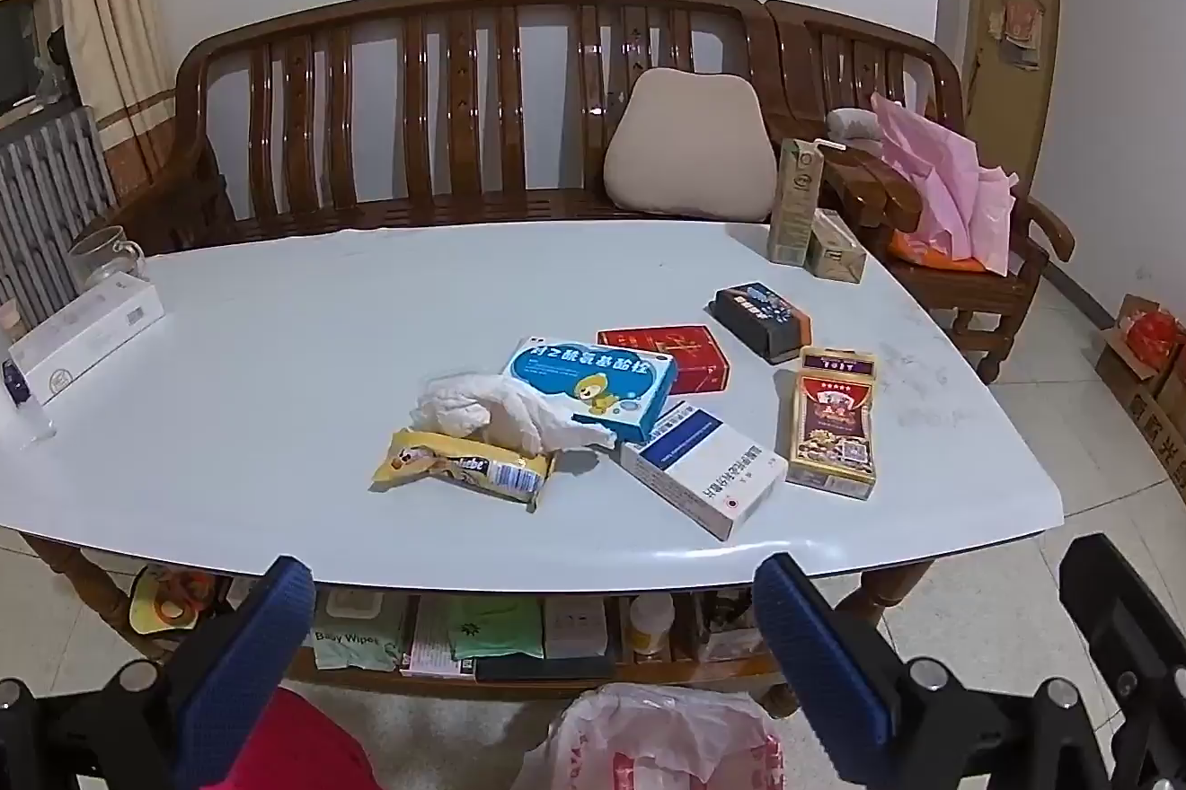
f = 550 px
Given a maximum jaw aperture of 0.8 in, is the white tissue @ x=518, y=418 narrow enough to be grasped between the jaws?
a: No
b: Yes
a
If the white tissue @ x=518, y=418 stays put, which way does the blue-and-white box @ x=698, y=463 go to reach it, right or left?
a: right
b: left
b
Picture-wise, does getting the dark box @ x=763, y=321 to the yellow snack wrapper @ x=473, y=463 require moving it down or up?
a: down
b: up
a
Pick the dark box @ x=763, y=321 as your reference: is the yellow snack wrapper @ x=473, y=463 to the left or to the right in the frame?
a: right
b: left
b
Direction in the image for moving the dark box @ x=763, y=321 to the blue-and-white box @ x=698, y=463? Pick up or down.
a: down
b: up
a
